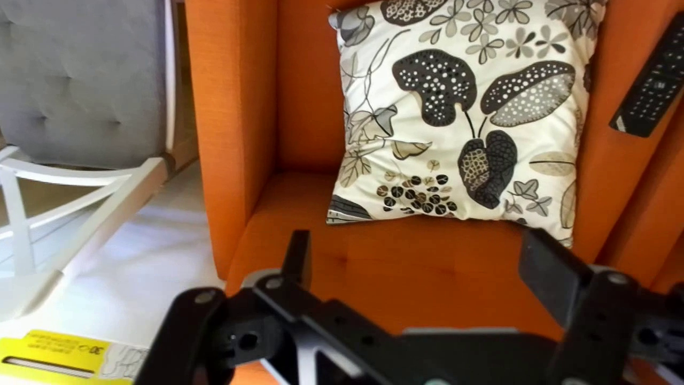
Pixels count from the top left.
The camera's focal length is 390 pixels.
Prompt: From this vantage point, how far off is the backrest at pixel x=306, y=100?
Response: Approx. 31.6 in.

Prompt: At what distance from the camera does the spot at x=14, y=355 appear?
Response: Approx. 25.6 in.

Prompt: Looking from the camera, how much further away is the spot at x=169, y=115 than the spot at x=569, y=154?
Response: Approx. 8.7 in.

Prompt: Please estimate how far the spot at x=169, y=115 lies from the spot at x=100, y=196.
Response: Approx. 8.5 in.

Prompt: Give the depth of the spot at x=335, y=189 relative to the camera.
Response: Approx. 27.7 in.

Prompt: I'd like the distance from the camera to the spot at x=51, y=228.
Response: Approx. 28.8 in.

Prompt: What distance is the spot at x=100, y=196 from the camera at?
Response: Approx. 30.8 in.

Prompt: What's the camera's distance to the spot at x=165, y=58?
Response: Approx. 31.1 in.

